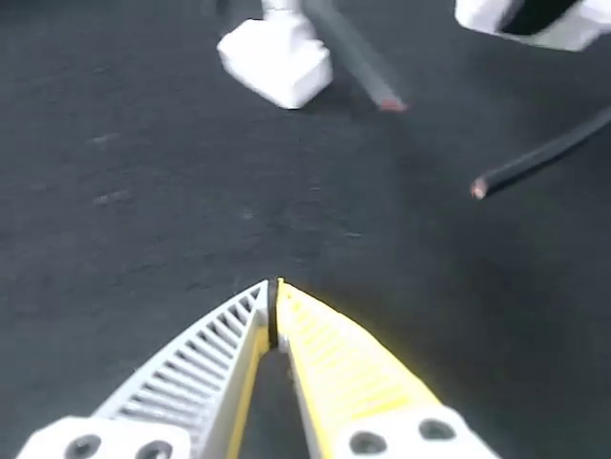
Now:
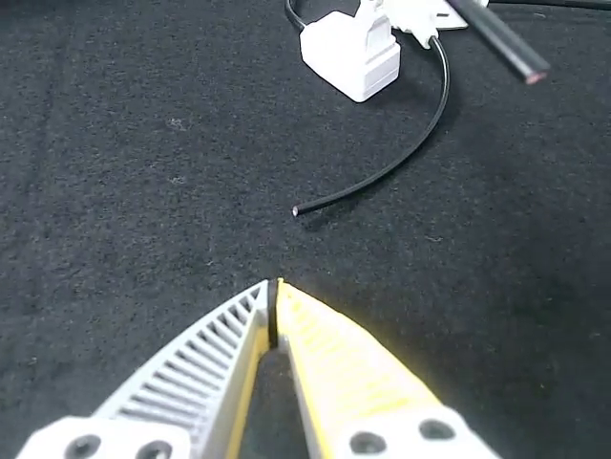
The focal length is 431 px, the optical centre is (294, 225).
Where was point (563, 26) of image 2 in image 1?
hidden
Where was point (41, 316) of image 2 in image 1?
out of view
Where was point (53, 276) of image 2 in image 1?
out of view
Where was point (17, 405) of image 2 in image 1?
out of view
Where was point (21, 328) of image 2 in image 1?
out of view
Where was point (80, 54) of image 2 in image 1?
out of view
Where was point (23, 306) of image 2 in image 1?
out of view
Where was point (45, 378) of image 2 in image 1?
out of view
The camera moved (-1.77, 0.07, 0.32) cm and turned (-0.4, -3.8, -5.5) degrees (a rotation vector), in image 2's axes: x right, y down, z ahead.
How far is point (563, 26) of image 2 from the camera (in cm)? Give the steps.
Match in image 1: hidden, so can't triangulate
Depth by eye: about 23.8 cm
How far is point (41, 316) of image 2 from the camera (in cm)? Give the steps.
Match in image 1: out of view, so can't triangulate
Depth by eye: about 15.9 cm
